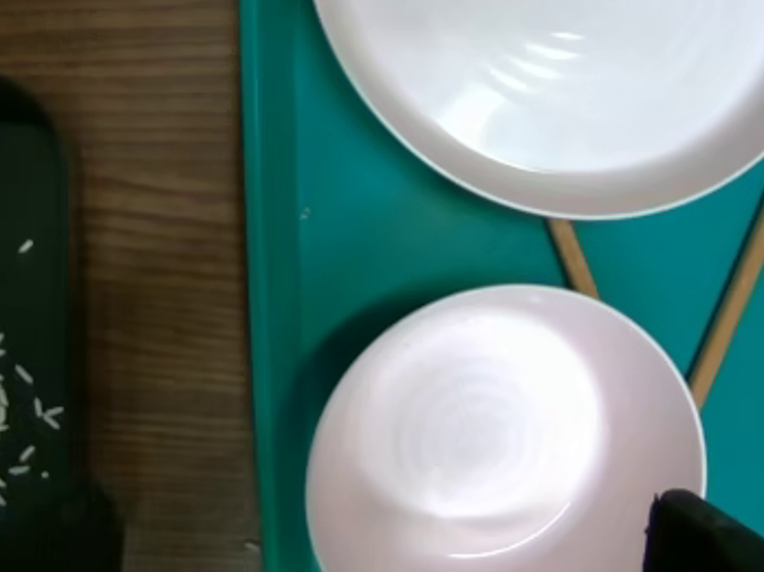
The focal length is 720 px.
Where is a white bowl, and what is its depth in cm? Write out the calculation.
Position in the image: (509, 432)
Endpoints: (309, 473), (705, 473)
Size in the image = 705 - 309 = 396 px
Physical size ~ 12.7 cm
Distance = focal length * physical size / size in the image = 720 * 12.7 / 396 = 23.1 cm
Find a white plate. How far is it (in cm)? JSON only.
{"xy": [588, 18], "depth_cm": 24.3}
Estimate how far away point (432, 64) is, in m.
0.235
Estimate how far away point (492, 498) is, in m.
0.241
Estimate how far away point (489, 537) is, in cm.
24.1
